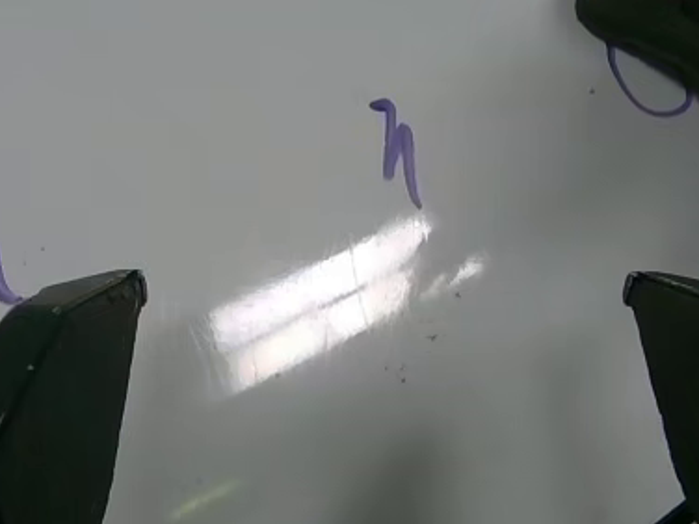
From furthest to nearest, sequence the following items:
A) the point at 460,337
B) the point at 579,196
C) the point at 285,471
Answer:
the point at 579,196
the point at 460,337
the point at 285,471

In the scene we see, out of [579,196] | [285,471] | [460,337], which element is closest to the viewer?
[285,471]

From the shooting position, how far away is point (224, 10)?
0.164m

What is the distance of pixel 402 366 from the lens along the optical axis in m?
0.147

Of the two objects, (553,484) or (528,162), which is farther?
(528,162)

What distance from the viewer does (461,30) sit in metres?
0.184

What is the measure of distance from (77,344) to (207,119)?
0.276ft

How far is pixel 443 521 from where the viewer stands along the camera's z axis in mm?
138

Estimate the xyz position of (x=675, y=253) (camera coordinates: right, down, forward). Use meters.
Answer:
(0.079, -0.002, 0.180)

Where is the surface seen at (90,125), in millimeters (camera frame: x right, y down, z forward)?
(-52, -27, 144)

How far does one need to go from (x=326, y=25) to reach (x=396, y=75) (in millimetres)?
20

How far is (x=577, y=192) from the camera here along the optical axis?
17.7cm

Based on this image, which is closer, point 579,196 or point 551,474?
point 551,474

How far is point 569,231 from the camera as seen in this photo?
0.172m

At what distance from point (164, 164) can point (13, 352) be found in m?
0.082

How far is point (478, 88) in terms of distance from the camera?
17.9 centimetres

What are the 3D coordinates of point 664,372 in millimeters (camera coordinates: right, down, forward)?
(41, 15, 98)

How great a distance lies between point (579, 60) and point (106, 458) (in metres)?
0.159

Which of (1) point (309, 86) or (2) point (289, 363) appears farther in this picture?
(1) point (309, 86)

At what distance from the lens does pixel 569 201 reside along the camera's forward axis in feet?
0.575

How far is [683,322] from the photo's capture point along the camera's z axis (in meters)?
0.093

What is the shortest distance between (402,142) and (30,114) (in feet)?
0.258

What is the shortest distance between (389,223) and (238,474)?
0.197 ft
